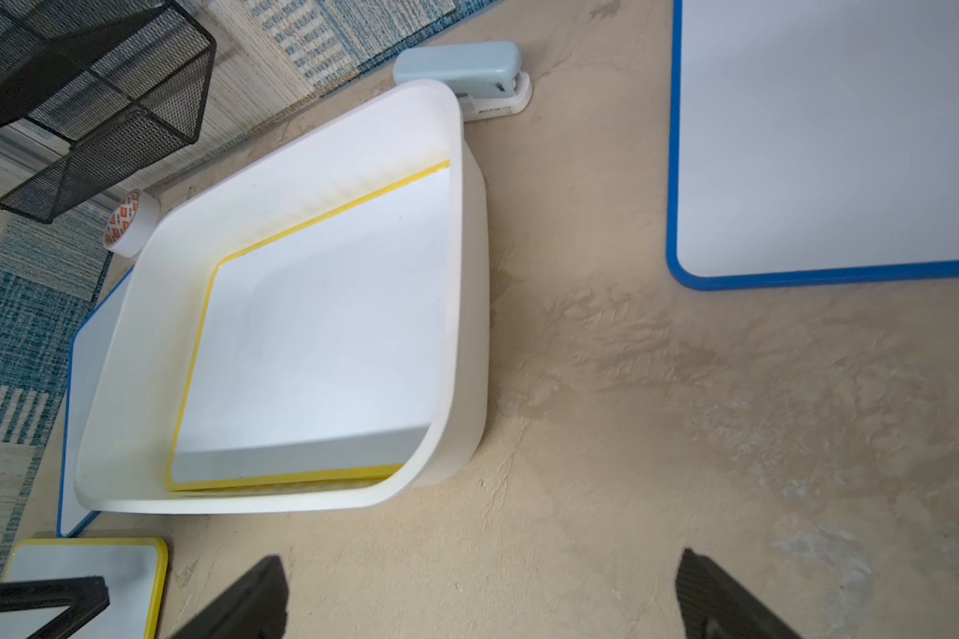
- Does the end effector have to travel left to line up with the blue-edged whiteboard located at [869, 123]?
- Nope.
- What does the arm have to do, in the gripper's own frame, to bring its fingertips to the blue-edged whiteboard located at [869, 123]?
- 192 millimetres right, 95 millimetres up and 169 millimetres forward.
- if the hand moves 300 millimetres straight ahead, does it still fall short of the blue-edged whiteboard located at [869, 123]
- Nope.
